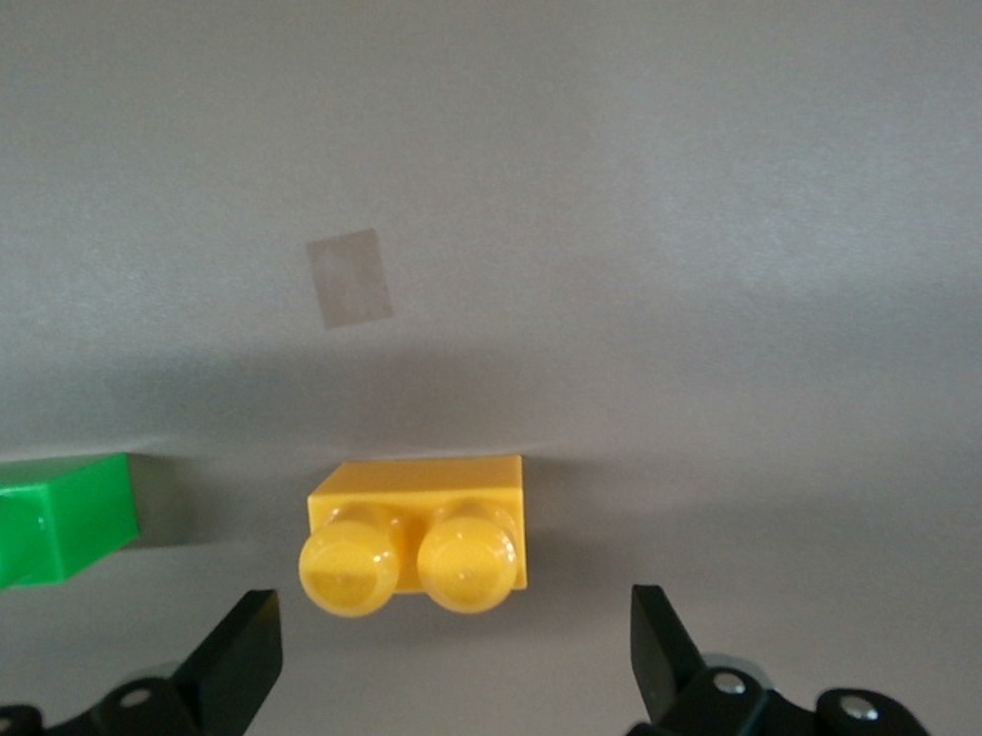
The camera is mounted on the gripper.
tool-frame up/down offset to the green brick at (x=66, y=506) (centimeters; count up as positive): 2.1
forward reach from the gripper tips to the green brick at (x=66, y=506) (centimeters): 1.4
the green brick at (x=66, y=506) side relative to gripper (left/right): left
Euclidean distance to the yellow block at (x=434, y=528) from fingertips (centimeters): 2.4
